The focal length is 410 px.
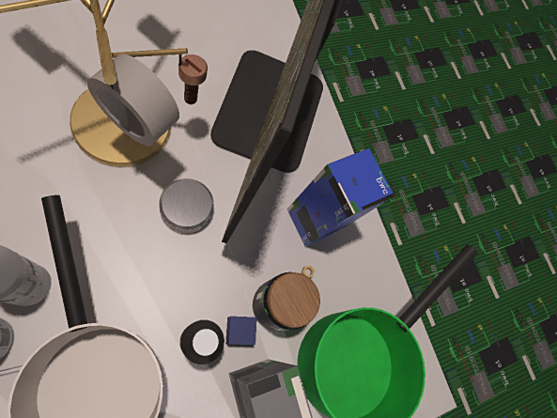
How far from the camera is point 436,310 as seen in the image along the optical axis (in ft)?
4.799

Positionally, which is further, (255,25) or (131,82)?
(255,25)

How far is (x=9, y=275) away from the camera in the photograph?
0.466 meters

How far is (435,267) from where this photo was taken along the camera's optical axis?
1512mm

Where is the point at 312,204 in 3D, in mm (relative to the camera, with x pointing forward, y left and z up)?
(626, -51, 7)

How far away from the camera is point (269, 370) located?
53.0cm

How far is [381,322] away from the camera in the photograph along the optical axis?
26.21 inches

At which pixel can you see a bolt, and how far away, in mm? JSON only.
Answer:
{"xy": [192, 76], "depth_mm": 542}

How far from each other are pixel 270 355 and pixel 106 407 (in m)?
0.241

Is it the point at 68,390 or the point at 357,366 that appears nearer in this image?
the point at 68,390

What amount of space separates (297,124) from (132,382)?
0.506m

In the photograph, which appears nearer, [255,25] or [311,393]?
[311,393]

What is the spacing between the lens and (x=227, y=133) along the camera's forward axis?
0.734m

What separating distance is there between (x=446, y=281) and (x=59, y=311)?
22.70 inches

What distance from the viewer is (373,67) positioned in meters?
1.713

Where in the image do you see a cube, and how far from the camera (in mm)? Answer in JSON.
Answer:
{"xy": [240, 331], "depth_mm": 614}

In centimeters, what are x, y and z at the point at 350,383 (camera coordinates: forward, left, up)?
(66.5, -11.6, -28.0)

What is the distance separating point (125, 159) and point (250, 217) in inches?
8.85

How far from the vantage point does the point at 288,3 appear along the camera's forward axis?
34.05 inches

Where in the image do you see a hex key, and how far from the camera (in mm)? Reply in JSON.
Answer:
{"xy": [2, 373], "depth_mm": 558}
